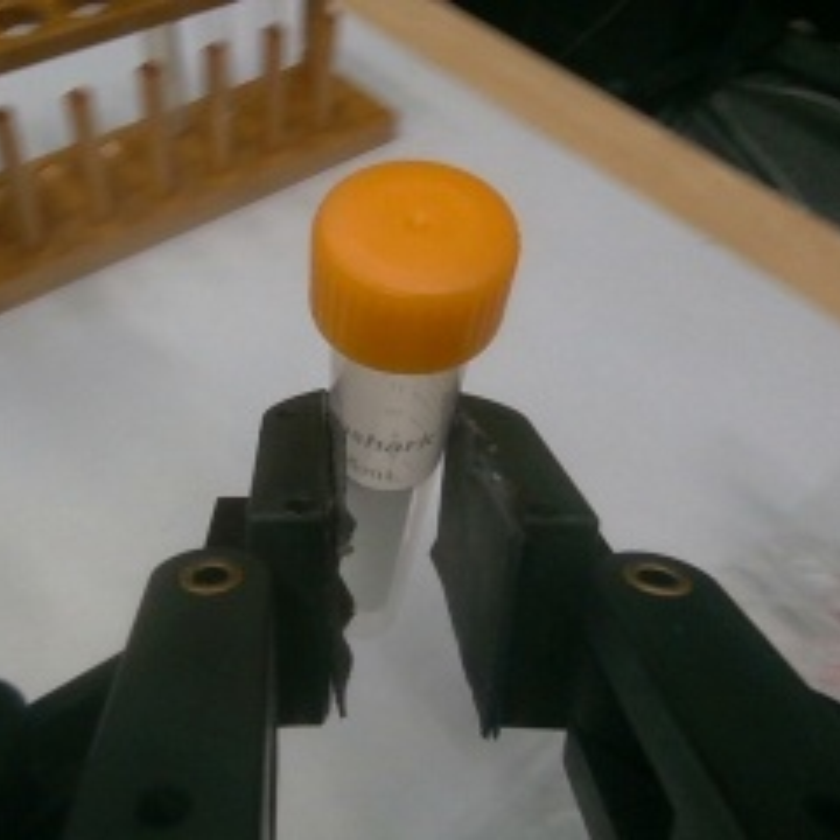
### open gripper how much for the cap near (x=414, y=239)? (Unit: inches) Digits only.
0.8

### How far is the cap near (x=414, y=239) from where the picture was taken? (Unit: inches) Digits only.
2.9

